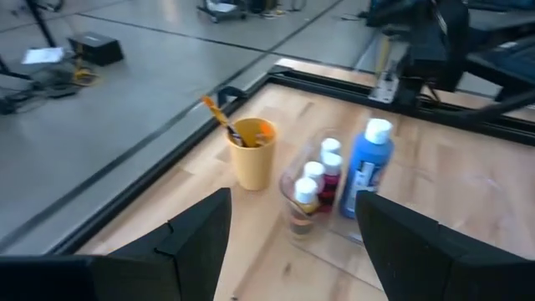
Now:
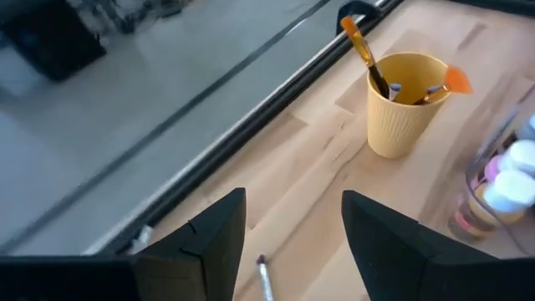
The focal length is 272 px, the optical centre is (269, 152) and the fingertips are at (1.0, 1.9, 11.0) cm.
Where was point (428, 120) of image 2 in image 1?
[270, 159]
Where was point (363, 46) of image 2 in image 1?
[221, 114]
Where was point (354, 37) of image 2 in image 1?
[214, 108]
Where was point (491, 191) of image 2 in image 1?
[296, 191]
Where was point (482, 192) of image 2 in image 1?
[295, 195]
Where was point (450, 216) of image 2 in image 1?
[290, 221]
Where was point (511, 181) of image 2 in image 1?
[304, 183]
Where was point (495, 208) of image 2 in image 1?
[301, 202]
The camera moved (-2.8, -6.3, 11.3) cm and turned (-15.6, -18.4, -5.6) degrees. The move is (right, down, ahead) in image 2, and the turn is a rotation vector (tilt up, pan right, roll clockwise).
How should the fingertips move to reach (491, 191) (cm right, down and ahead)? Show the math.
In image 1: (296, 191)
Lens distortion: small
With the camera's turn undone = (296, 191) rotated by (15.6, 18.4, 5.6) degrees = (390, 123)
Parallax in x = 390 - 491 = -101 px
Pixels from centre = 390 - 269 = 121 px
Depth = (focal length * move right - pixels from centre * move ahead) / parallax = (272 * (-2.8) - 121 * 11.3) / (-101) = (-761.6 - 1367.3) / (-101) = -2128.9 / (-101) = 21.1 cm
Right of the camera: about 17.4 cm
Down from the camera: about 3.0 cm
Offset = (right, down, depth) - fingertips = (17.4, 3.0, 21.1) - (1.0, 1.9, 11.0) = (16.4, 1.1, 10.1) cm
If I closed now, would that point be between the fingertips? no
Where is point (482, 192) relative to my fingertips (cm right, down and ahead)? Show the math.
In image 1: (295, 195)
Lens distortion: small
With the camera's turn undone = (295, 195) rotated by (15.6, 18.4, 5.6) degrees = (388, 127)
Parallax in x = 388 - 482 = -94 px
Pixels from centre = 388 - 269 = 119 px
Depth = (focal length * move right - pixels from centre * move ahead) / parallax = (272 * (-2.8) - 119 * 11.3) / (-94) = (-761.6 - 1344.7) / (-94) = -2106.3 / (-94) = 22.4 cm
Right of the camera: about 17.8 cm
Down from the camera: about 3.3 cm
Offset = (right, down, depth) - fingertips = (17.8, 3.3, 22.4) - (1.0, 1.9, 11.0) = (16.8, 1.4, 11.4) cm
If I closed now, would that point be between the fingertips? no
